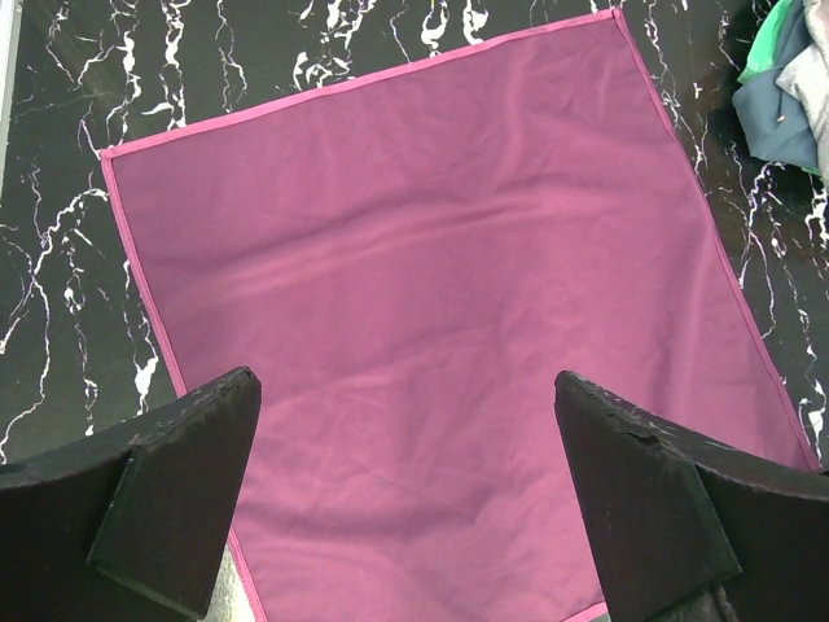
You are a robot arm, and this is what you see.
(1) I need to know whether the cloth located at column 421, row 239 is less than 17 centimetres from the hand's fingertips. Return a boolean.
Solution: False
